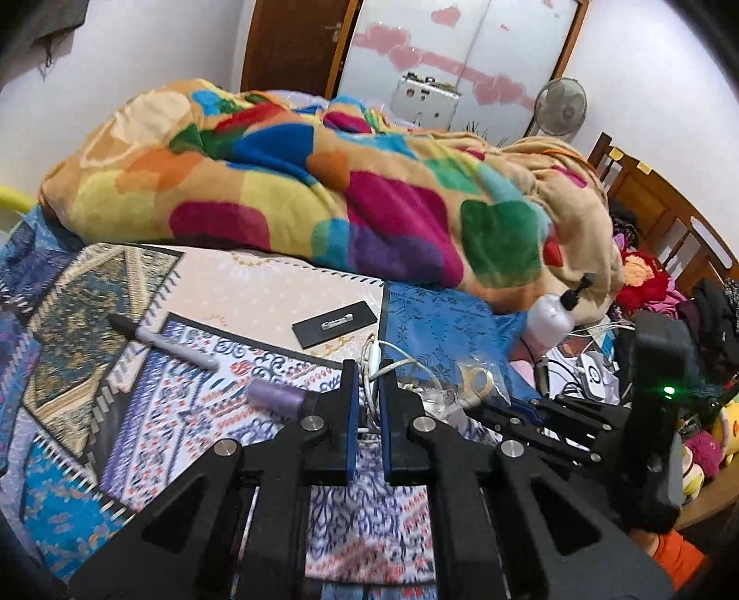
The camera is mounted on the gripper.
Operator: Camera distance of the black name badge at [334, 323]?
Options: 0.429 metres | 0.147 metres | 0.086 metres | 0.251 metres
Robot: 0.251 metres
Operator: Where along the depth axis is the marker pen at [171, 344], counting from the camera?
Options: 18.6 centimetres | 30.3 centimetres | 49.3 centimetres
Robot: 18.6 centimetres
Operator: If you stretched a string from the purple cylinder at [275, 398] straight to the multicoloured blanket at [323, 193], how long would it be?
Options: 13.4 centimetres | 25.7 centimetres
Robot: 25.7 centimetres
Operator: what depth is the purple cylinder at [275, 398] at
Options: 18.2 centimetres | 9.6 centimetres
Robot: 18.2 centimetres
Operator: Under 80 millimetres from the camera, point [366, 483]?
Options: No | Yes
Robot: No
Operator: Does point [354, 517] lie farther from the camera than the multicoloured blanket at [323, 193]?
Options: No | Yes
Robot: No
